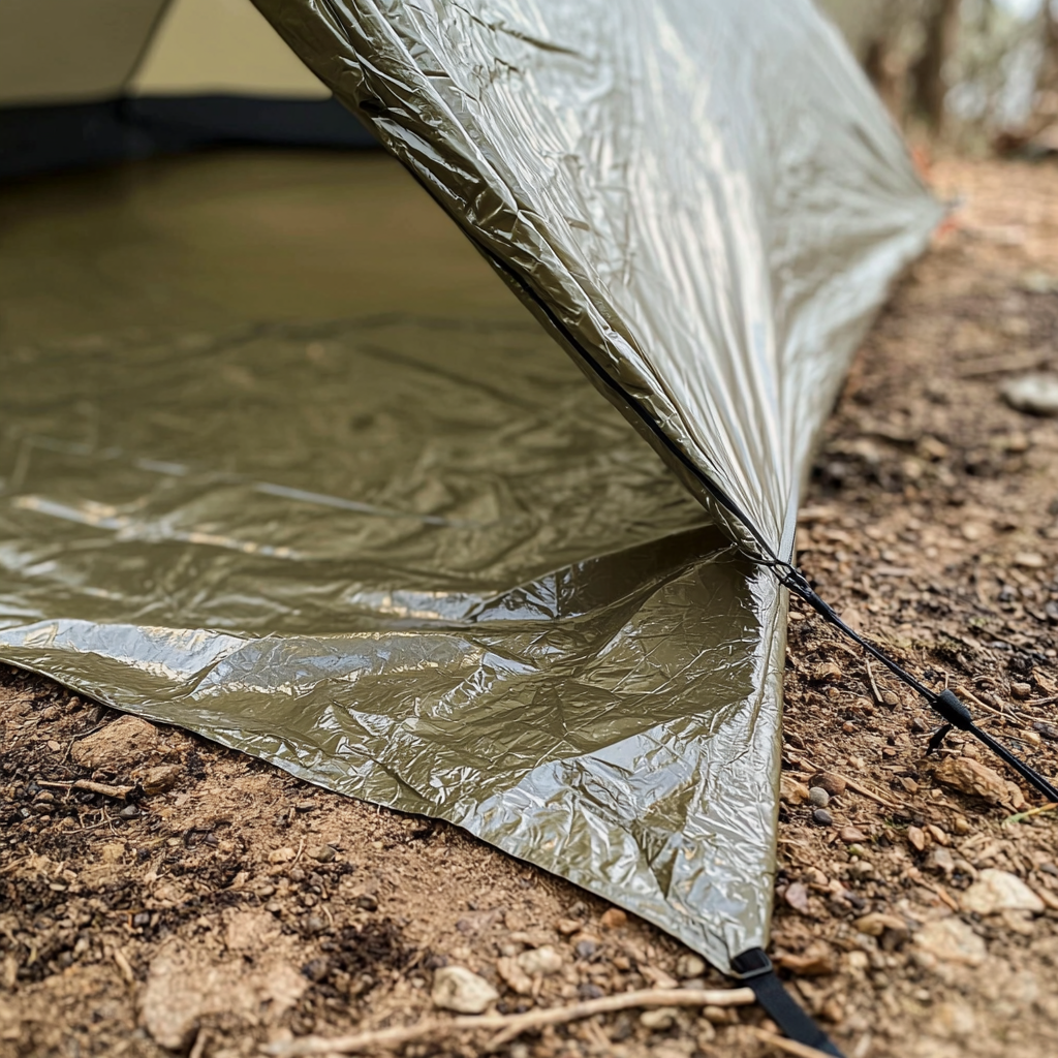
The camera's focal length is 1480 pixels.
camera depth of the dry stick seen at (91, 787): 32.7 in
camera depth of the rock seen at (212, 993): 28.2 in
camera depth of the small stone seen at (117, 745): 33.8 in
camera depth of the white rock seen at (1000, 894): 29.4 in
longest extent of the dry stick seen at (91, 787): 2.1 in
the rock seen at (212, 993) long side: 3.2 in
